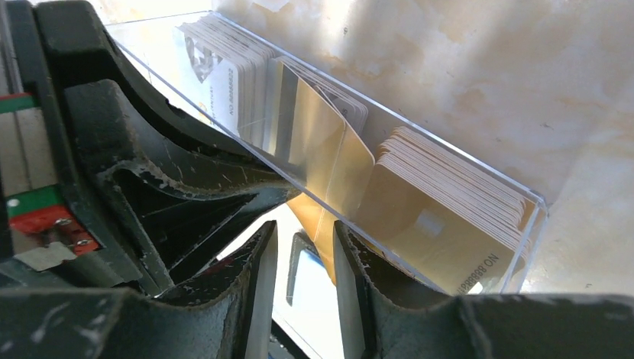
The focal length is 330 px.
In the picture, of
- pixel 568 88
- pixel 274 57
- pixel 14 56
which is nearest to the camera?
pixel 14 56

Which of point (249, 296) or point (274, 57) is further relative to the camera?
point (274, 57)

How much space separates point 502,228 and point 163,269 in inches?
4.39

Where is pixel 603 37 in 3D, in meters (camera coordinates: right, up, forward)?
(0.076, 0.037, 0.087)

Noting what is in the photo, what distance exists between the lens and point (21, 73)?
0.07 metres

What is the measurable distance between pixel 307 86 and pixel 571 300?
12.7 centimetres

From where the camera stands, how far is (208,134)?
128 millimetres

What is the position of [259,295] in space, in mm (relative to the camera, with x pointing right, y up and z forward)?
(-18, -36, 102)

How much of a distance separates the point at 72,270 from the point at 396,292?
7.1cm

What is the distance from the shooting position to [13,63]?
0.240 feet

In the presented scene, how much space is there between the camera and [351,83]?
14.7cm

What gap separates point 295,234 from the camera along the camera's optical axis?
23.8cm

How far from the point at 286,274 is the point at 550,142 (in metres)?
0.23

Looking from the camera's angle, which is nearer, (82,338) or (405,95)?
(82,338)

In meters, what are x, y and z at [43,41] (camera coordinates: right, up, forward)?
(-0.062, 0.031, 0.074)

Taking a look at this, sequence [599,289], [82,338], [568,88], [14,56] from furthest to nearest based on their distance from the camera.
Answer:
[599,289] > [568,88] > [14,56] > [82,338]

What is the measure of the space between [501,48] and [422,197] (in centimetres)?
5.3

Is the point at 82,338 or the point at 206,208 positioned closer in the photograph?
the point at 82,338

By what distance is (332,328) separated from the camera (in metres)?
0.27

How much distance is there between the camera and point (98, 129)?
0.06 m

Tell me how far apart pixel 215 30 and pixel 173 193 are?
0.12 m

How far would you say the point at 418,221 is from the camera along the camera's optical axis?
0.375 ft

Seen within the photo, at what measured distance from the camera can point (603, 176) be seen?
0.10m
